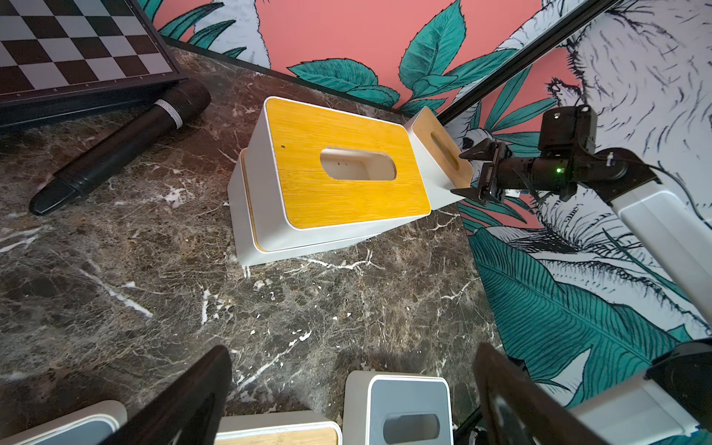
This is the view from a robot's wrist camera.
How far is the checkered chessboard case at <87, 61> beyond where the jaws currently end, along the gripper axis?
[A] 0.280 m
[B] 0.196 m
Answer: A
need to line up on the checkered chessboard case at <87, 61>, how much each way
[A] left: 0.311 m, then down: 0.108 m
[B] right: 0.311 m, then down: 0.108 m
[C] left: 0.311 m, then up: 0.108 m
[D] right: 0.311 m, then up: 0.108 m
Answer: C
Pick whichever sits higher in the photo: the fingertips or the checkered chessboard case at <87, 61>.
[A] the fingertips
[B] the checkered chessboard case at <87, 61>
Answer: B
